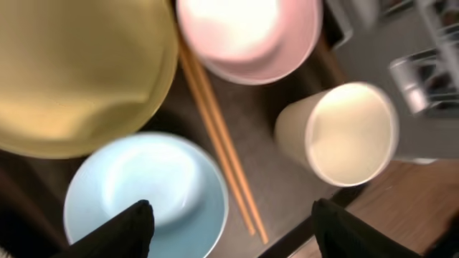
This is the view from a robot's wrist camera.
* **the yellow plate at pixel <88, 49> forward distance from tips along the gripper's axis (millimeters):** 143
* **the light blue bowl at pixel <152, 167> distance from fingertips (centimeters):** 14.3
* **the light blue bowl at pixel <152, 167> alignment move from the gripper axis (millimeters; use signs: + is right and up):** [-73, -56]
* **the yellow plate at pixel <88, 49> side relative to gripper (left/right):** left
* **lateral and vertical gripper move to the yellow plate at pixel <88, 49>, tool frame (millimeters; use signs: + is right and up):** [-126, 46]
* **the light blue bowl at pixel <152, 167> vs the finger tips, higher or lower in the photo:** higher
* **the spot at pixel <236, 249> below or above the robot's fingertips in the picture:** below
